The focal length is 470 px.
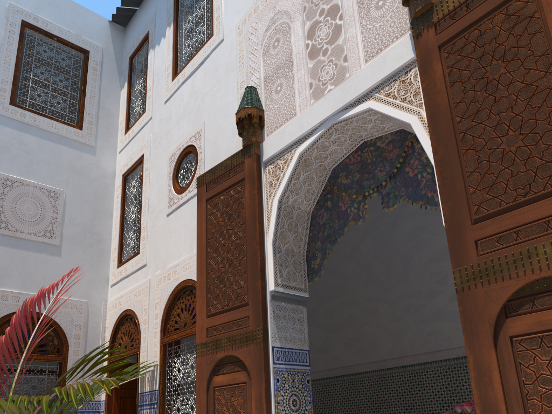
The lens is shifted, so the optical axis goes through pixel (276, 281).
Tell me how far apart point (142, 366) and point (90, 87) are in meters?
3.13

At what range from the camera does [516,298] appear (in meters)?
1.53

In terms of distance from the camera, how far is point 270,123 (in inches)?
111

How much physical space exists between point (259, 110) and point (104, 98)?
2.76 meters

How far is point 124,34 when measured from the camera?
208 inches

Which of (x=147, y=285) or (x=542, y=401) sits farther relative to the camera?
(x=147, y=285)

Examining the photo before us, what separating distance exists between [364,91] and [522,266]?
1192mm

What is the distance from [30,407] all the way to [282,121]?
2.05 m

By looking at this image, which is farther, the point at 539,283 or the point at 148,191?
the point at 148,191

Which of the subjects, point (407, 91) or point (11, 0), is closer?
point (407, 91)

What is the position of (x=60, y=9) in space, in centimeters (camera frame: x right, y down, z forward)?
(-221, -278, 482)

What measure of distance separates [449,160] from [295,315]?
1.21m

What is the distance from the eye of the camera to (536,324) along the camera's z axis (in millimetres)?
1463

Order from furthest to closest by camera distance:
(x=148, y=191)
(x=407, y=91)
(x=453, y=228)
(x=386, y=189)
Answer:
(x=148, y=191)
(x=386, y=189)
(x=407, y=91)
(x=453, y=228)

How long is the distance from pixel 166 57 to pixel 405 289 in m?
3.10

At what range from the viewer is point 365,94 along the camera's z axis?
2.26 metres

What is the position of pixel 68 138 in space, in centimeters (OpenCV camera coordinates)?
(-199, -137, 451)

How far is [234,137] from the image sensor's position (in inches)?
123

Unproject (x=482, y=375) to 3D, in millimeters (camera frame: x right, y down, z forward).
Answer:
(679, 310, 1551)

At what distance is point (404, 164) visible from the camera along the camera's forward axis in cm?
238

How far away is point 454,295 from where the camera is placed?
424cm

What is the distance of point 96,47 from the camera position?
4.98 meters

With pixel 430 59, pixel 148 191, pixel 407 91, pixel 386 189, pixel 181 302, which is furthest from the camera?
pixel 148 191
